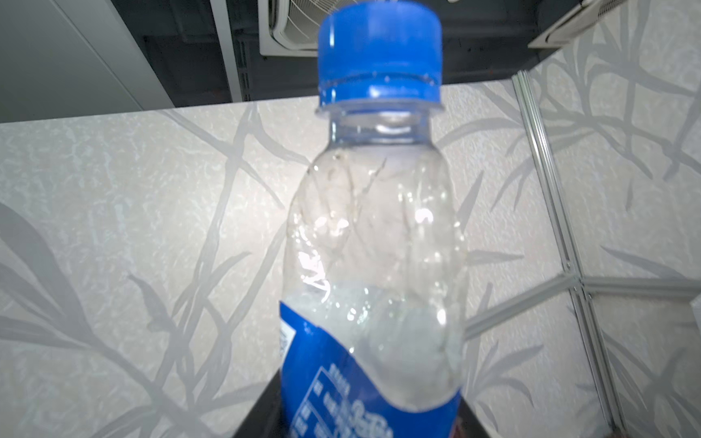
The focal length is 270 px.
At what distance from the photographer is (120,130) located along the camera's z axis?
48.3 cm

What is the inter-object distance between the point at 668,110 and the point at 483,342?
59.1 centimetres

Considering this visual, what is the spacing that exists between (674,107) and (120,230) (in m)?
1.044

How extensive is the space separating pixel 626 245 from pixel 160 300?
0.998 meters

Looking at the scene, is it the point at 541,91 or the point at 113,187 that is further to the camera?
the point at 541,91

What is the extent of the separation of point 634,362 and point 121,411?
3.628 ft

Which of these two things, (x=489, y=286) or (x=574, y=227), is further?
(x=574, y=227)

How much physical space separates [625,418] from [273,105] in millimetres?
1162

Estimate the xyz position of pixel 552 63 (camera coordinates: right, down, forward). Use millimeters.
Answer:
(528, -378, 697)

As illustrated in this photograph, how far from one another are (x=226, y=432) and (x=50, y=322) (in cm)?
31.0

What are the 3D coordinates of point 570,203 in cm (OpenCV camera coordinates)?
(60.3, -4.0, 72.2)

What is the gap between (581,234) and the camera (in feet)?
2.330

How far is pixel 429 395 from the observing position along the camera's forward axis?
0.059 m

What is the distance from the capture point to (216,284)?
49.8 cm

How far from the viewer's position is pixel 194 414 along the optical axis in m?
0.460

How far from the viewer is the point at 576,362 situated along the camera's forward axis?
0.722 meters

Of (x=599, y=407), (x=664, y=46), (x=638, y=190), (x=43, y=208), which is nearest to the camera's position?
(x=43, y=208)

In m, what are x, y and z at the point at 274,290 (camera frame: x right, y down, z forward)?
(-0.144, 0.129, 0.525)

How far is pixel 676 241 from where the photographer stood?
0.547 metres

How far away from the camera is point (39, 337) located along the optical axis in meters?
0.418

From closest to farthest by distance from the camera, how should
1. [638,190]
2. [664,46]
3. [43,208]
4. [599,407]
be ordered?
[43,208]
[664,46]
[638,190]
[599,407]

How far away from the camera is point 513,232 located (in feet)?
2.356

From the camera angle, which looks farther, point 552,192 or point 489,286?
point 552,192
